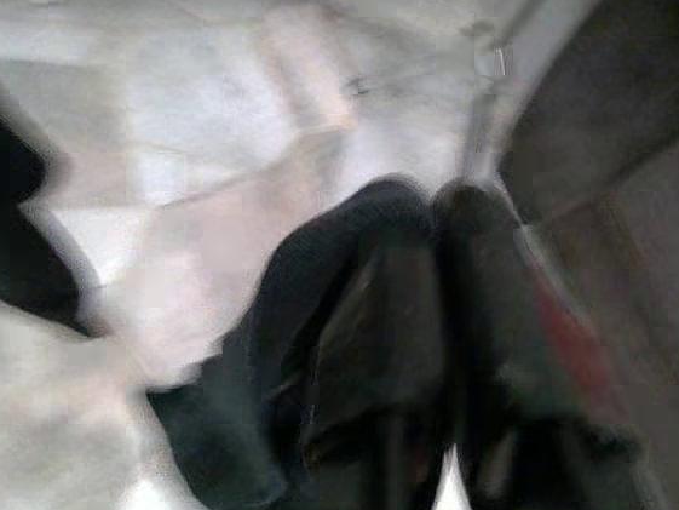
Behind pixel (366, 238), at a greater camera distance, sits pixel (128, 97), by 74.3 cm.
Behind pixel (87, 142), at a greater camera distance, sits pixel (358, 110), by 13.2 cm.
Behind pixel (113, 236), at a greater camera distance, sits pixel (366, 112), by 18.6 cm.
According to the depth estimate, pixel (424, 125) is 94.1 cm from the camera.
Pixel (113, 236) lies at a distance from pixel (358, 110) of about 47.7 cm.
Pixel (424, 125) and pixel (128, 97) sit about 52.8 cm from each other.
